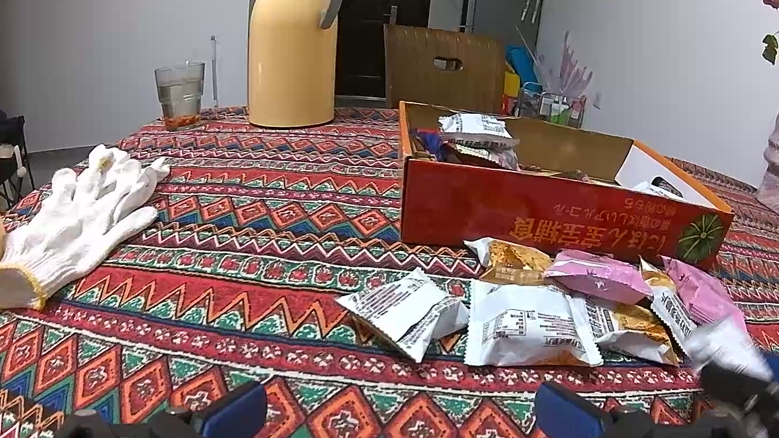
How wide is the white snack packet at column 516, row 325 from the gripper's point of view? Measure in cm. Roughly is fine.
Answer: 4
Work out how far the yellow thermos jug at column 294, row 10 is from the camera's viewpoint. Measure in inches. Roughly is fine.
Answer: 20
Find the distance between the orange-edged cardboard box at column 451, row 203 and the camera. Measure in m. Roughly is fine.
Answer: 0.31
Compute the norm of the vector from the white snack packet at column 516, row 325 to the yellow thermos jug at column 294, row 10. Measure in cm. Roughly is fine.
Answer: 54
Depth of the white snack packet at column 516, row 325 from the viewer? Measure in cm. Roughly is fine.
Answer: 22
